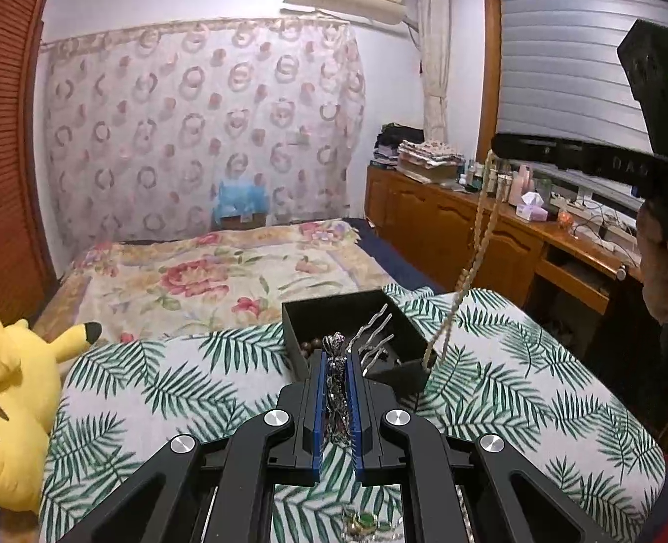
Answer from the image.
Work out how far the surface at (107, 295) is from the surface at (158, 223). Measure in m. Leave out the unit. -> 1.12
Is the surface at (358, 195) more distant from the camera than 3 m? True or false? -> False
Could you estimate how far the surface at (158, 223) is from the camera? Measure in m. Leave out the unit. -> 1.82
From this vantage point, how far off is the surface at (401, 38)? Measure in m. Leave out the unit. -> 1.87
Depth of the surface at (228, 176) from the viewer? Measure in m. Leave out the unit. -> 1.92
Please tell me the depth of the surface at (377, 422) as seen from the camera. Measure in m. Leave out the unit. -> 0.08
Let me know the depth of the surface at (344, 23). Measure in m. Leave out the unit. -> 1.66
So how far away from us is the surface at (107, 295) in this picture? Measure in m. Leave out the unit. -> 0.86
